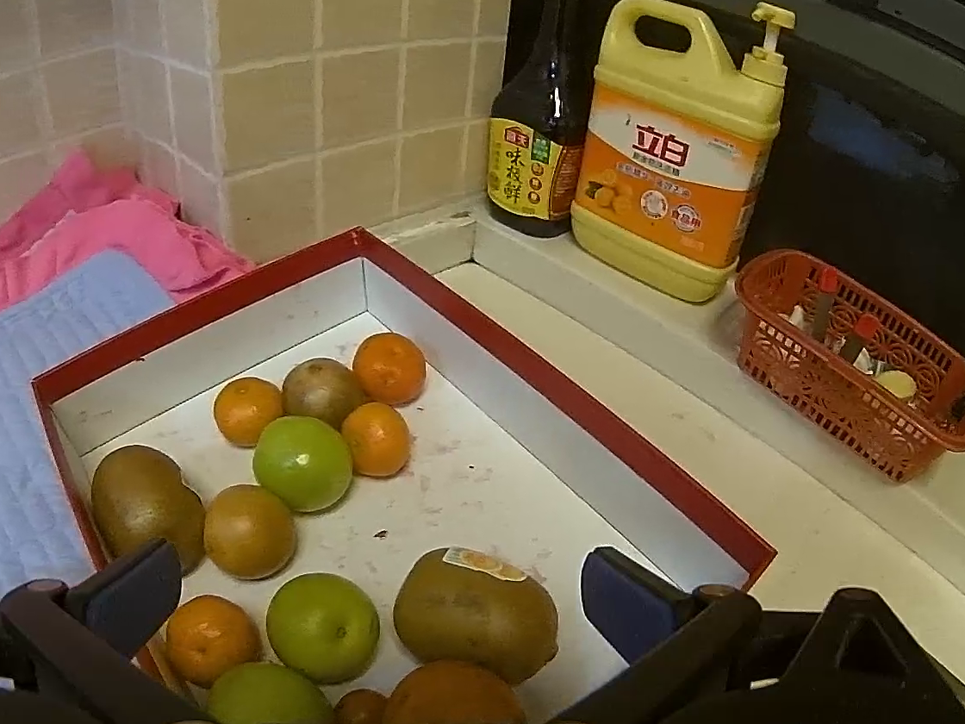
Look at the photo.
Query: Say the pink ruffled cloth at column 87, row 210 is blown leftward. Does it drift toward the edge or the middle of the image?
Result: the edge
Query: If arms enter from the left and right edges of the photo and the nearer arm always does the grasp, should the right arm take the pink ruffled cloth at column 87, row 210?
Result: no
